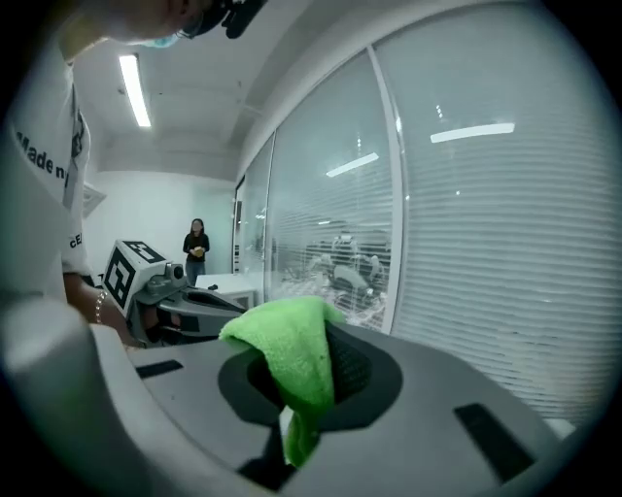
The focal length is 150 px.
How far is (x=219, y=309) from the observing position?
14.3 cm

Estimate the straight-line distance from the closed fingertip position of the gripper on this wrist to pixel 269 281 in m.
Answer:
1.187

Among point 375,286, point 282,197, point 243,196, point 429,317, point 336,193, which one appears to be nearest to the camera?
point 429,317

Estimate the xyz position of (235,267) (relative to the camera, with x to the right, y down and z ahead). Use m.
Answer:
(-1.596, 0.388, 2.793)

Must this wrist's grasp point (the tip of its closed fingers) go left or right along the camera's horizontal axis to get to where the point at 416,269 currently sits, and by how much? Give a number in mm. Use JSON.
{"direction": "right", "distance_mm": 313}

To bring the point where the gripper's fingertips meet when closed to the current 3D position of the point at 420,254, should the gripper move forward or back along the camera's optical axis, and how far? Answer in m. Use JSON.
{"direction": "forward", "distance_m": 0.269}

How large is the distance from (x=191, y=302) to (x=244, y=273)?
192.7cm

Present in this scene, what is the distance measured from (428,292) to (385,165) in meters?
0.435

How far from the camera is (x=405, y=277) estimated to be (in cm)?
40.9

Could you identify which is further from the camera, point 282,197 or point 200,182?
point 200,182

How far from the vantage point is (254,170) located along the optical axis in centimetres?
167.9

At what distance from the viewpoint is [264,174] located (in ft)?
4.435

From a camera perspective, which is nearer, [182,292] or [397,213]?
[182,292]

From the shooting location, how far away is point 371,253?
50.2cm

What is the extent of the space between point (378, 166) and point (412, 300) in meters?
0.467

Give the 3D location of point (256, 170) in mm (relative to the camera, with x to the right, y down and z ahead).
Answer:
(-702, -957, 1606)

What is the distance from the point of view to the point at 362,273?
531 mm

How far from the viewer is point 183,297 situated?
0.142 metres

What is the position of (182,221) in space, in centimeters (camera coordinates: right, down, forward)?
(-246.1, -50.2, 219.4)

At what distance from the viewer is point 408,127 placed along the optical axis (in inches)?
14.09

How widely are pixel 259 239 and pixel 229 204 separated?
1.967 meters

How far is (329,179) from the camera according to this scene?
0.661m

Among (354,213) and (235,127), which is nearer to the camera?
(354,213)

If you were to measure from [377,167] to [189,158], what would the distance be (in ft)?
11.383

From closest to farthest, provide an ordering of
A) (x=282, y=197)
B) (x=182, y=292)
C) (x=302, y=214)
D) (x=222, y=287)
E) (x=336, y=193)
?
(x=182, y=292), (x=336, y=193), (x=302, y=214), (x=282, y=197), (x=222, y=287)

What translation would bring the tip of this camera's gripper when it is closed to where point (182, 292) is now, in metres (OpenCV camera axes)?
(-0.167, 0.006, 0.046)

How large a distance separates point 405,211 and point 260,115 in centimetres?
248.9
